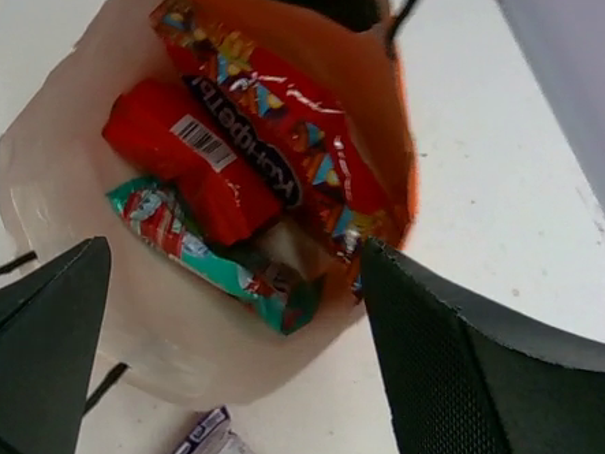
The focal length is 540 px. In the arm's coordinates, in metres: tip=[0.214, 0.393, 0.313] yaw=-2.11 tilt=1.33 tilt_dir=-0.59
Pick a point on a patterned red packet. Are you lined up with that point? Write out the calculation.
Patterned red packet: pixel (266, 122)
Spot straight below the gripper: (161, 334)
Gap right in the image ≈ 0.042 m
Gap up in the image ≈ 0.102 m
Image right, in the arm's axes = (cos(yaw), sin(yaw)) = (cos(-2.11), sin(-2.11)) = (-0.513, -0.858)
Image up, in the arm's axes = (-sin(yaw), cos(yaw)) = (0.858, -0.513)
Move = gap right × image right + gap up × image up = 0.042 × (-0.513, -0.858) + 0.102 × (0.858, -0.513) = (0.066, -0.088) m
Goal = tip + move = (0.214, 0.393) + (0.066, -0.088) = (0.280, 0.305) m
Length of the move = √(0.066² + (-0.088)²) = 0.110 m
Lined up (within 0.02 m)? 0.110 ≥ 0.02, so no
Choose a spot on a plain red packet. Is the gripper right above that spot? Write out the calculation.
Plain red packet: pixel (185, 156)
Spot straight below the gripper: (161, 334)
Gap right in the image ≈ 0.009 m
Gap up in the image ≈ 0.119 m
Image right, in the arm's axes = (cos(yaw), sin(yaw)) = (cos(-2.11), sin(-2.11)) = (-0.513, -0.858)
Image up, in the arm's axes = (-sin(yaw), cos(yaw)) = (0.858, -0.513)
Move = gap right × image right + gap up × image up = 0.009 × (-0.513, -0.858) + 0.119 × (0.858, -0.513) = (0.097, -0.069) m
Goal = tip + move = (0.214, 0.393) + (0.097, -0.069) = (0.311, 0.324) m
Length of the move = √(0.097² + (-0.069)²) = 0.119 m
Lined up (within 0.02 m)? 0.119 ≥ 0.02, so no
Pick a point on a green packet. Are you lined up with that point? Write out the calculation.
Green packet: pixel (212, 245)
Spot straight below the gripper: (161, 334)
Gap right in the image ≈ 0.033 m
Gap up in the image ≈ 0.064 m
Image right, in the arm's axes = (cos(yaw), sin(yaw)) = (cos(-2.11), sin(-2.11)) = (-0.513, -0.858)
Image up, in the arm's axes = (-sin(yaw), cos(yaw)) = (0.858, -0.513)
Move = gap right × image right + gap up × image up = 0.033 × (-0.513, -0.858) + 0.064 × (0.858, -0.513) = (0.038, -0.061) m
Goal = tip + move = (0.214, 0.393) + (0.038, -0.061) = (0.252, 0.332) m
Length of the move = √(0.038² + (-0.061)²) = 0.072 m
Lined up (within 0.02 m)? 0.072 ≥ 0.02, so no
